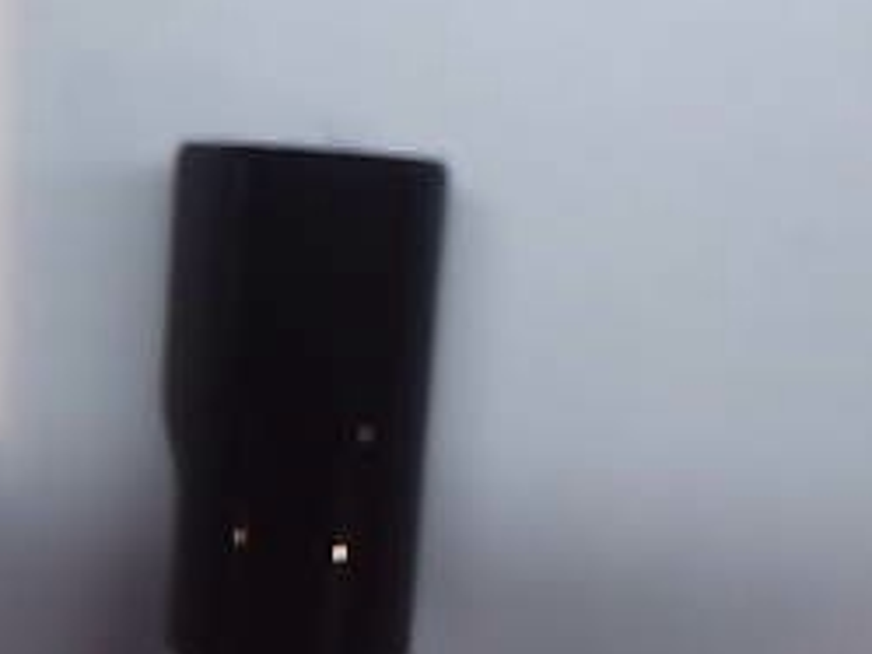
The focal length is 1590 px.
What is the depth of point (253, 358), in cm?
8.8
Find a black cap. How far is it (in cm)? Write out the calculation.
Position in the image: (299, 323)
Edges: (165, 405), (427, 423)
Span in pixels = sqrt((427 - 165)**2 + (423 - 405)**2) = 263 px
Actual span ~ 1.5 cm
Distance = focal length * actual span / span in pixels = 1590 * 1.5 / 263 = 9.1 cm
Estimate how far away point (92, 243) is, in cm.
10.2
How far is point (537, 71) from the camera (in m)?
0.10
